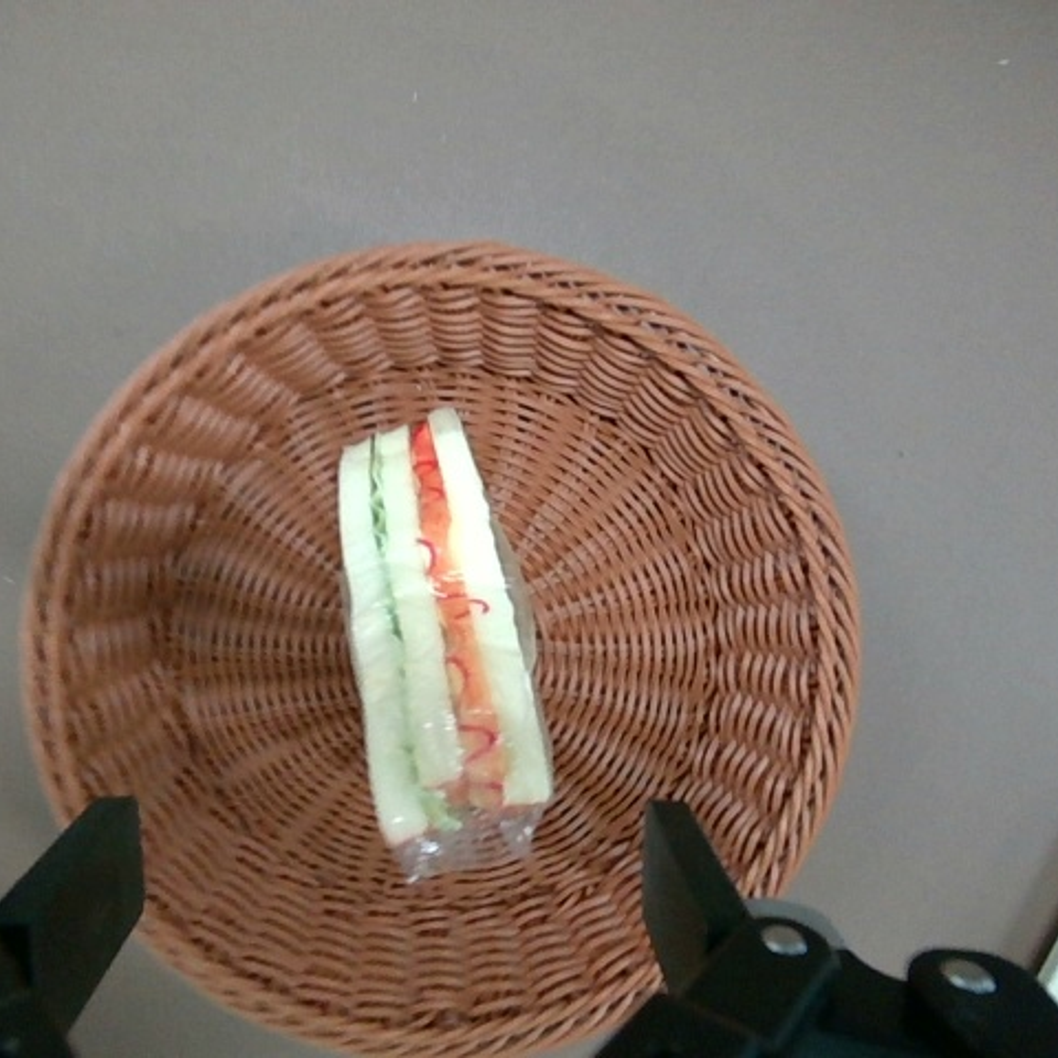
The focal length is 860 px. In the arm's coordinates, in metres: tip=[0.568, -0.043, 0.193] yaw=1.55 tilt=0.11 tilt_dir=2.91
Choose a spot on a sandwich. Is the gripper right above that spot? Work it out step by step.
Sandwich: pixel (437, 631)
Where the gripper would land: (411, 713)
Error right in the picture ≈ 0.008 m
Error up in the picture ≈ 0.020 m
Picture right, in the arm's axes = (cos(yaw), sin(yaw)) = (cos(1.55), sin(1.55)) = (0.021, 1.000)
Picture up, in the arm's axes = (-sin(yaw), cos(yaw)) = (-1.000, 0.021)
Move = error right × picture right + error up × picture up = 0.008 × (0.021, 1.000) + 0.020 × (-1.000, 0.021) = (-0.020, 0.008) m
Goal = tip + move = (0.568, -0.043) + (-0.020, 0.008) = (0.548, -0.035) m
Distance to move = √((-0.020)² + 0.008²) = 0.022 m
Lined up (within 0.02 m)? 0.022 ≥ 0.02, so no
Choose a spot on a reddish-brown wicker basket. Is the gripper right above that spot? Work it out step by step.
Reddish-brown wicker basket: pixel (699, 439)
Where the gripper would land: (411, 713)
Error right in the picture ≈ 0.103 m
Error up in the picture ≈ 0.078 m
Picture right, in the arm's axes = (cos(yaw), sin(yaw)) = (cos(1.55), sin(1.55)) = (0.021, 1.000)
Picture up, in the arm's axes = (-sin(yaw), cos(yaw)) = (-1.000, 0.021)
Move = error right × picture right + error up × picture up = 0.103 × (0.021, 1.000) + 0.078 × (-1.000, 0.021) = (-0.076, 0.105) m
Goal = tip + move = (0.568, -0.043) + (-0.076, 0.105) = (0.492, 0.062) m
Distance to move = √((-0.076)² + 0.105²) = 0.130 m
Lined up (within 0.02 m)? 0.130 ≥ 0.02, so no
